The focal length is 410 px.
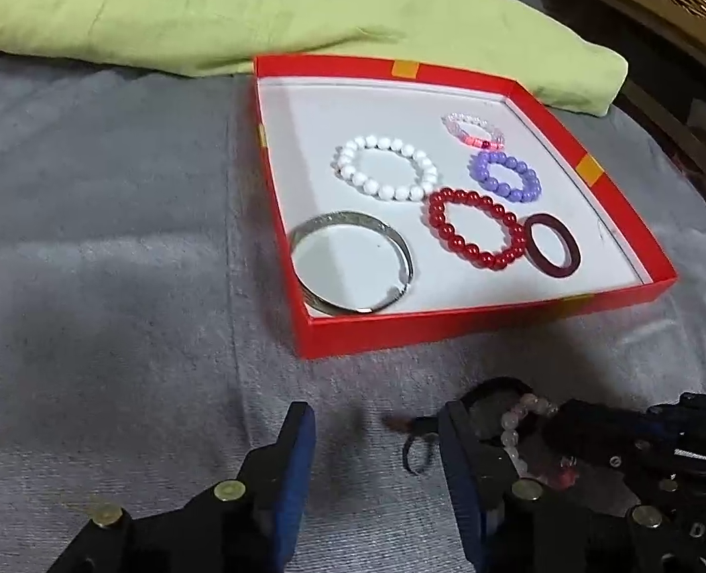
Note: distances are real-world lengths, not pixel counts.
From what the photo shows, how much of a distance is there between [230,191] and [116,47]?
8.06 inches

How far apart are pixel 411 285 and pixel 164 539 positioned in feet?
0.542

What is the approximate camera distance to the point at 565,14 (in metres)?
0.858

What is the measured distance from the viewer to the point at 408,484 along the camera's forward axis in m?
0.149

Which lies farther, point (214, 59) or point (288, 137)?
point (214, 59)

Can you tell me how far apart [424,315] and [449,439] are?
69mm

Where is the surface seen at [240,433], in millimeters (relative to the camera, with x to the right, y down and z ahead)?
(-45, 57, 150)

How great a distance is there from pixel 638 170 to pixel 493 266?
14.17 inches

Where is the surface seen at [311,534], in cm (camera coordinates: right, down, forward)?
(-1.6, 9.1, 13.1)

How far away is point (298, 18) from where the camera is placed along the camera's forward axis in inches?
12.65

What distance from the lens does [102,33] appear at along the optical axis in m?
0.252

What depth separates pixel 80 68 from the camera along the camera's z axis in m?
0.291

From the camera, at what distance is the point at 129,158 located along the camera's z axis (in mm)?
236

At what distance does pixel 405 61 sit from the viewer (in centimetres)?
33.5

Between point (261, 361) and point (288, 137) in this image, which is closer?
point (261, 361)

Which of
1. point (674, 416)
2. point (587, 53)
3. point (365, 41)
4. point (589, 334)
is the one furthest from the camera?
point (587, 53)

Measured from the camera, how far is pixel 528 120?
361 millimetres

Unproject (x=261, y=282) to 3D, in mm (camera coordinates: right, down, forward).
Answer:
(-44, -2, 197)

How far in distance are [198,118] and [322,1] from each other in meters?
0.179

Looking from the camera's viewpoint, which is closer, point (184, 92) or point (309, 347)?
point (309, 347)

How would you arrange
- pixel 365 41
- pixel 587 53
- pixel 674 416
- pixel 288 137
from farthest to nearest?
pixel 587 53 > pixel 365 41 > pixel 288 137 > pixel 674 416

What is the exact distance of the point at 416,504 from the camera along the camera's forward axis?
0.145 metres

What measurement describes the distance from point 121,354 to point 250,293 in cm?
6.8
